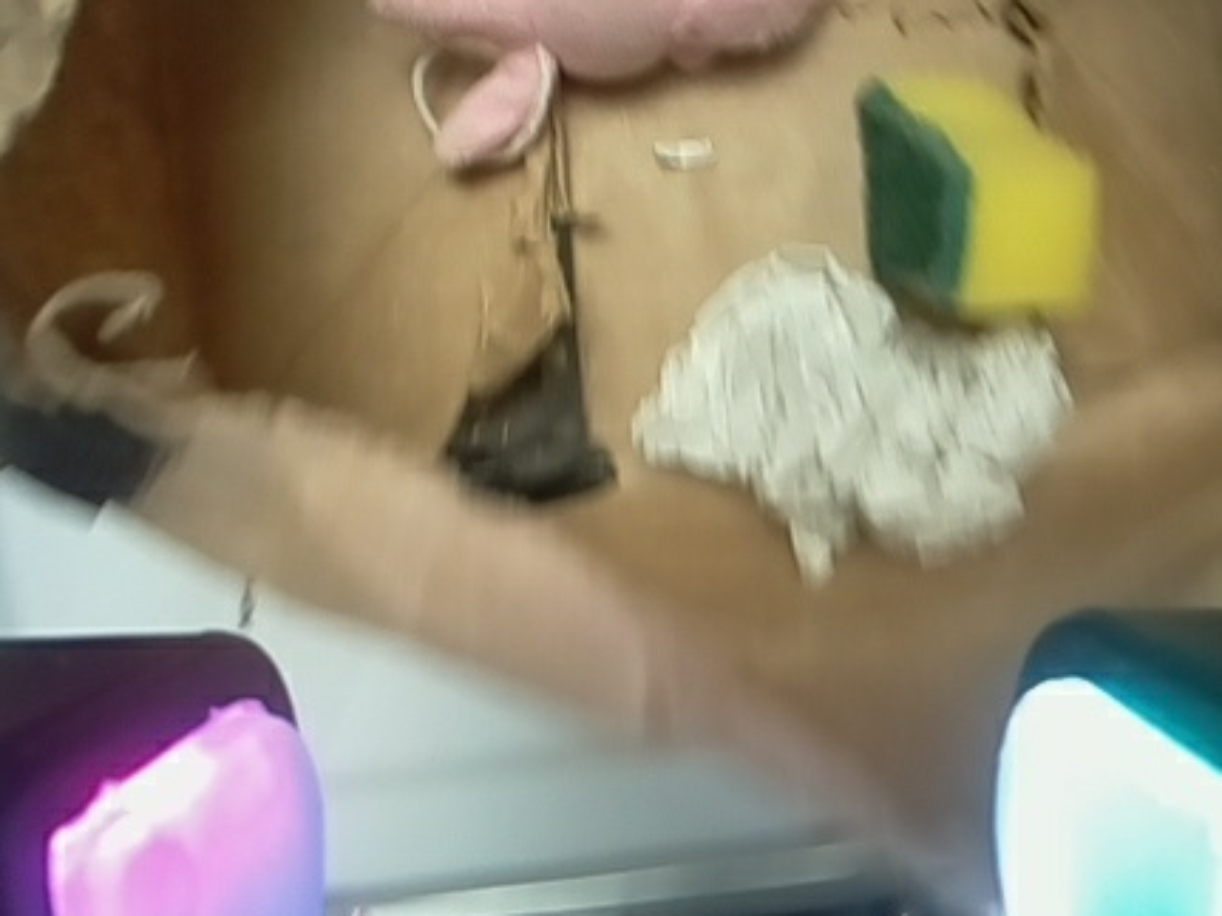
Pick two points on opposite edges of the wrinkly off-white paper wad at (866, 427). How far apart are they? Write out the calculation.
Real size ≈ 7.2 cm
Endpoints: (682, 343), (1020, 498)
Apparent size = √((1020 − 682)² + (498 − 343)²) = 372 px
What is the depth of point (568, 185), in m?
0.204
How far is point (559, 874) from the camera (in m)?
0.212
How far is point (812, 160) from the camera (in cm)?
20.6
